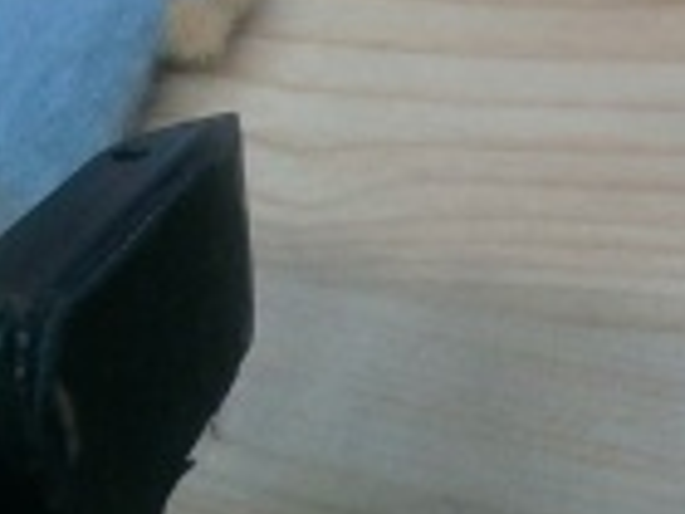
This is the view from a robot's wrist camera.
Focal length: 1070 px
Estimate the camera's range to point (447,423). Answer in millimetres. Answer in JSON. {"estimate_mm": 123}
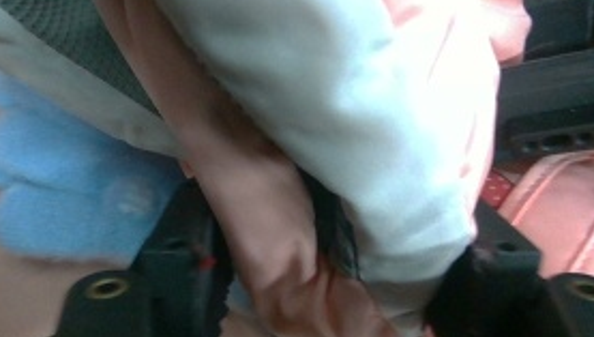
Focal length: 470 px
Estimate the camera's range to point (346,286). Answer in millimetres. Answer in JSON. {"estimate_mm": 83}
